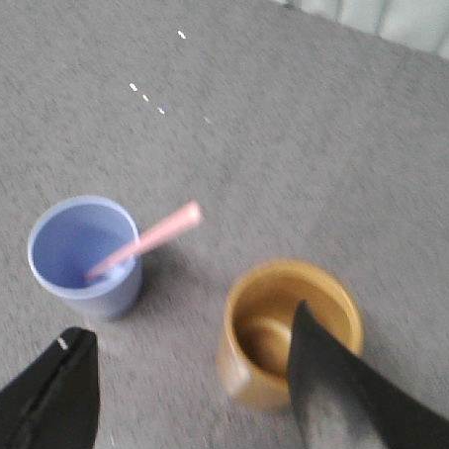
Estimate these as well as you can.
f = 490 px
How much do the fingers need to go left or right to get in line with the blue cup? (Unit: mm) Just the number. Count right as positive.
-84
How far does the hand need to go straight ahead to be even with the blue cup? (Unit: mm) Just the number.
262
